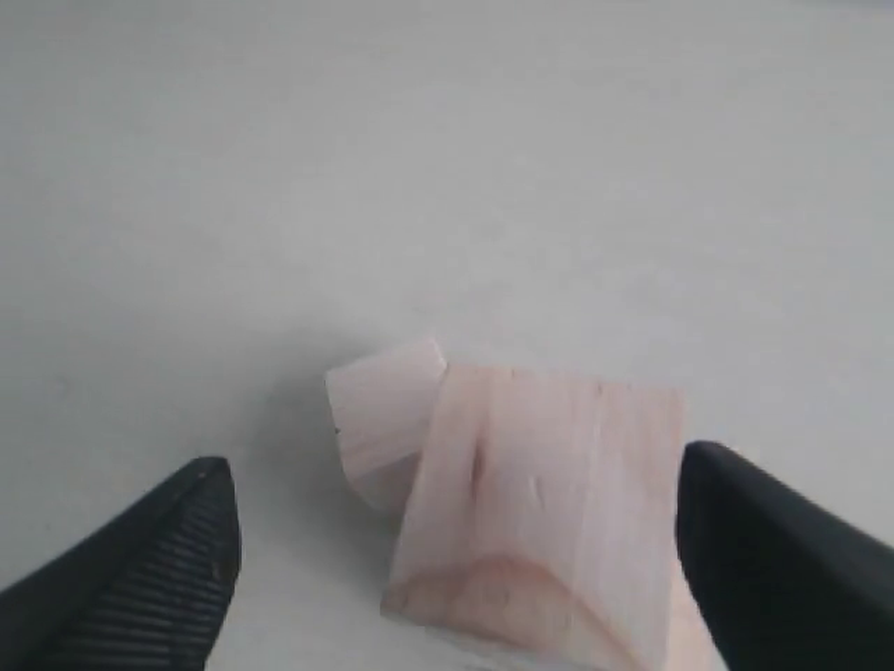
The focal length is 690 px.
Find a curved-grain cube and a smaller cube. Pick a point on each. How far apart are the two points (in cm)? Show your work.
Curved-grain cube: at (539, 505), depth ≈ 14.9 cm
Smaller cube: at (380, 413), depth ≈ 26.8 cm
Gap in the image plane ≈ 4.6 cm
Depth gap = 26.8 - 14.9 = 11.9 cm
Distance = sqrt(gap in the image plane^2 + depth gap^2) = sqrt(4.6^2 + 11.9^2) = 12.8 cm
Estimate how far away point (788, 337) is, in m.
0.304
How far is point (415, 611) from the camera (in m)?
0.144
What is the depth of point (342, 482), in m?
0.311
